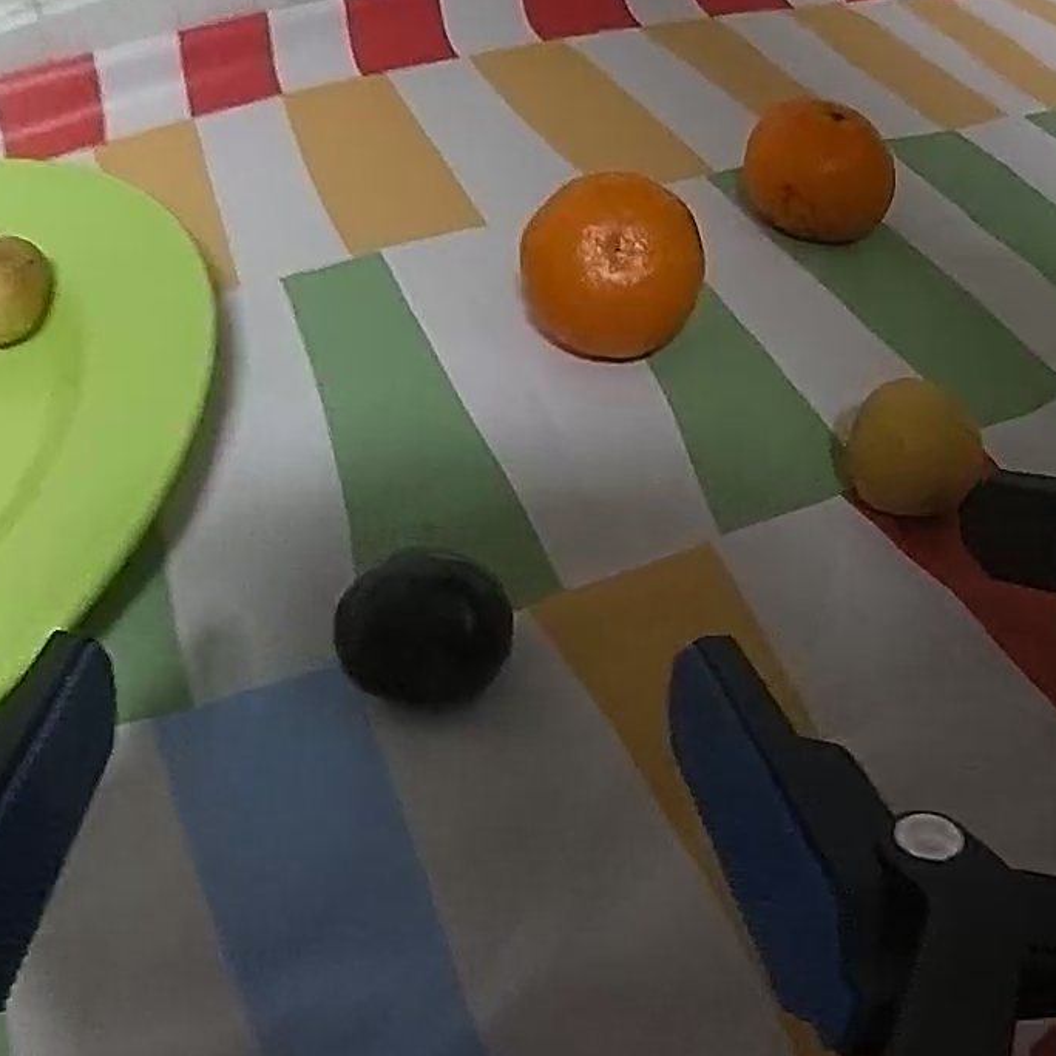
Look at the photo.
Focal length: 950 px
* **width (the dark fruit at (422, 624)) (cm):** 2.7
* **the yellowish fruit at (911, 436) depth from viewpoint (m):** 0.158
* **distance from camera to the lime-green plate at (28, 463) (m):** 0.196
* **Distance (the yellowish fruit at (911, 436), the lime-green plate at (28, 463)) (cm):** 18.0
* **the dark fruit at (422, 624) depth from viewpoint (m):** 0.141
